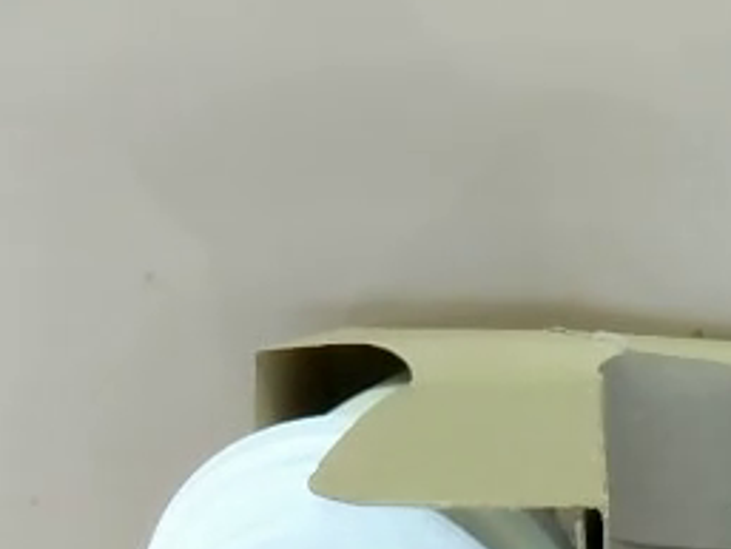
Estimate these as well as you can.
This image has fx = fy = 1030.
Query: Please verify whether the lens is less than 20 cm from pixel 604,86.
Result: No.
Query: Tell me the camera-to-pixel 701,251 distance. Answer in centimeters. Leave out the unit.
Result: 33.7
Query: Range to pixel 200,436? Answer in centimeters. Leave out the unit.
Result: 37.1
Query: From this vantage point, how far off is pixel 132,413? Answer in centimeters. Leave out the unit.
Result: 37.6
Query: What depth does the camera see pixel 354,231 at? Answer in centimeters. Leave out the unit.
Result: 36.0
